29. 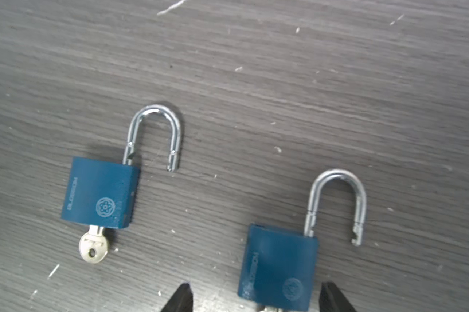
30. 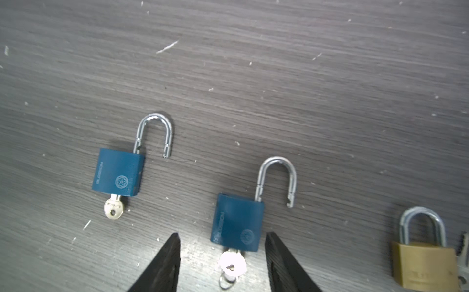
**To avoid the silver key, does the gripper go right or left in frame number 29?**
right

